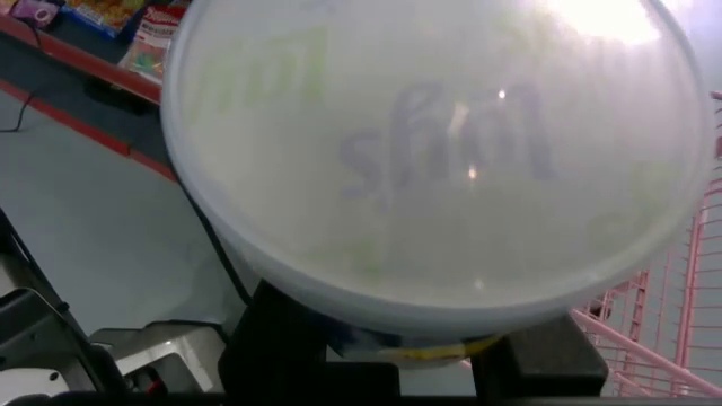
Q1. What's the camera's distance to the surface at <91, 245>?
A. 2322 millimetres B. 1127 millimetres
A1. B.

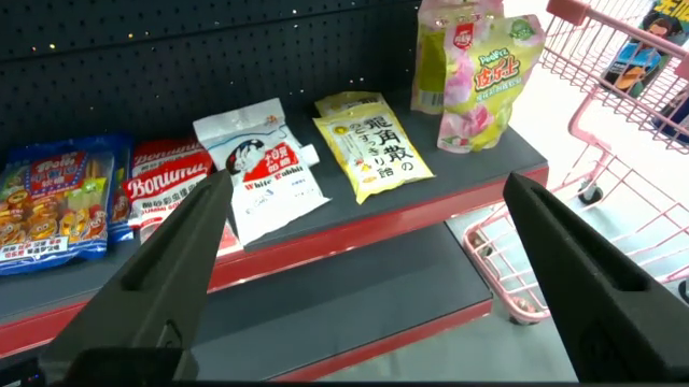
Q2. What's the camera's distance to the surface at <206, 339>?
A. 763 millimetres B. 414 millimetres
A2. A.

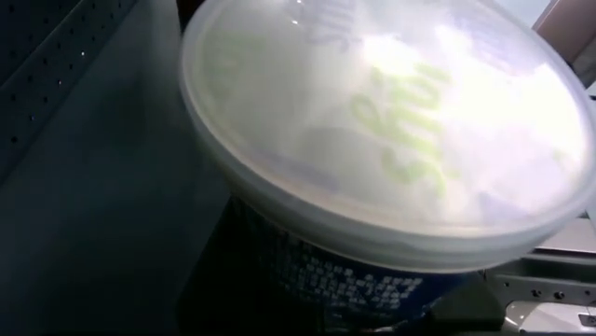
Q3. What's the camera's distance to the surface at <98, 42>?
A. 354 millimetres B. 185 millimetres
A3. A.

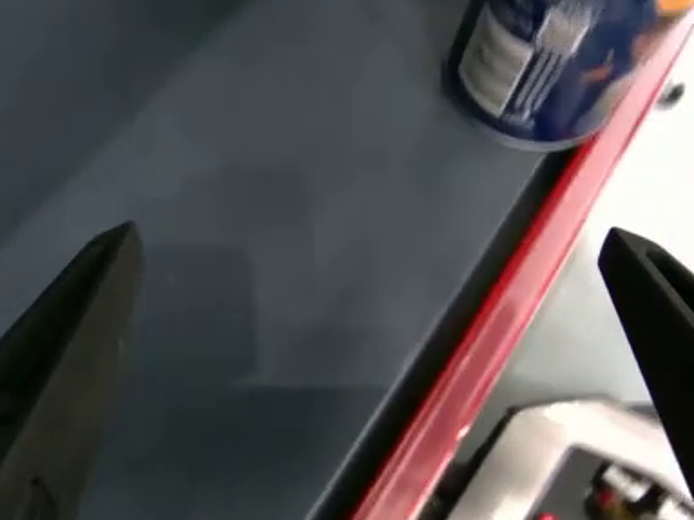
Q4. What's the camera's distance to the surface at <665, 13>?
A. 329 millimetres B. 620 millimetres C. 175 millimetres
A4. C.

